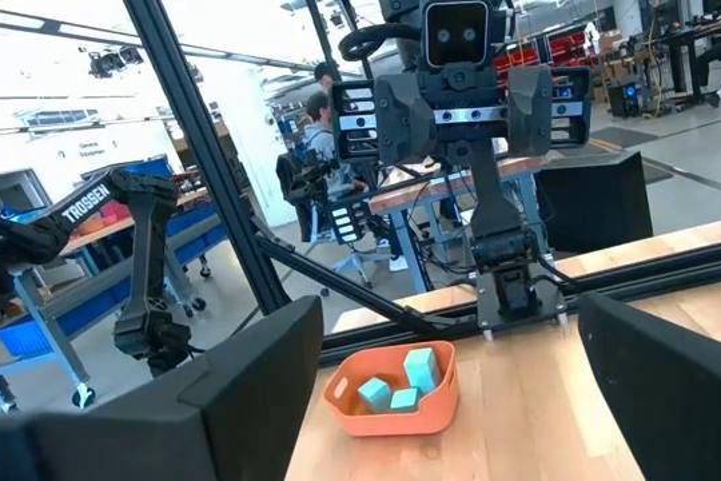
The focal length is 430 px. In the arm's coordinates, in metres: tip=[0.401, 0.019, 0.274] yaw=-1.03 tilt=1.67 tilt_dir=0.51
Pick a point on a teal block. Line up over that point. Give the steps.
Teal block: at (421, 361)
Where the gripper would land: below the image
Offset right in the image ~ -0.071 m
Offset up in the image ~ 0.346 m
Image right, in the arm's axes = (cos(yaw), sin(yaw)) = (cos(-1.03), sin(-1.03)) = (0.515, -0.857)
Image up, in the arm's axes = (-sin(yaw), cos(yaw)) = (0.857, 0.515)
Move = offset right * image right + offset up * image up = -0.071 * (0.515, -0.857) + 0.346 * (0.857, 0.515) = (0.260, 0.239) m
Goal = tip + move = (0.401, 0.019) + (0.260, 0.239) = (0.661, 0.258) m
Distance to move = sqrt(0.260**2 + 0.239**2) = 0.353 m
Lined up already (within 0.02 m)? 0.353 >= 0.02, so no
